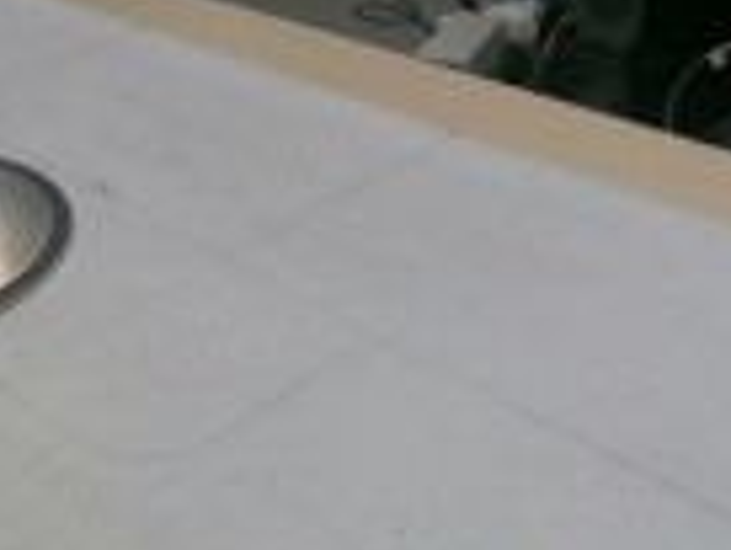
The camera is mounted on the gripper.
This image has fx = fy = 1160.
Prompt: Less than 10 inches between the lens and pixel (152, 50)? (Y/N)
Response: N

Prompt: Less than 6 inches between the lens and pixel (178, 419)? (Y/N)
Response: N

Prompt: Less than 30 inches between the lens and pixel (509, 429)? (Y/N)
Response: Y

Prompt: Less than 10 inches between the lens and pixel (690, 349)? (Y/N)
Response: N

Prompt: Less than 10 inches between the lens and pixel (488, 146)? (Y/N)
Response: N

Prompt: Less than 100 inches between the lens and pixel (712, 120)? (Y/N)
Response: Y

